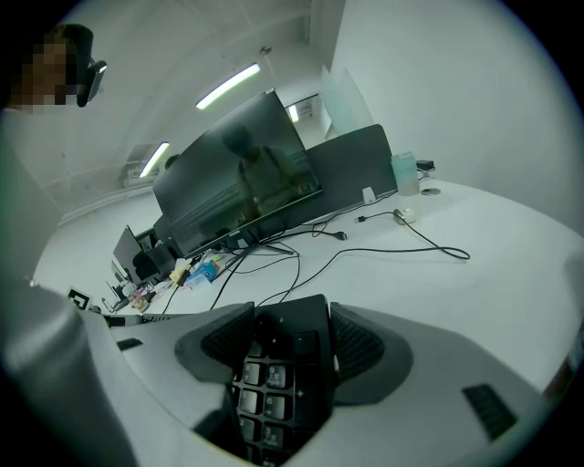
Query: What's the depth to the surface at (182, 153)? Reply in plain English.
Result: Somewhere near 365 millimetres.
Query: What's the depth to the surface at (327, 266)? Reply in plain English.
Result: Somewhere near 266 millimetres.
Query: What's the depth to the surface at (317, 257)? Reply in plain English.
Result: Somewhere near 307 millimetres.
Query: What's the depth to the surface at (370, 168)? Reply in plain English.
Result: Somewhere near 389 millimetres.
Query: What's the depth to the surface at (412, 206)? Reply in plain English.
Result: Somewhere near 292 millimetres.
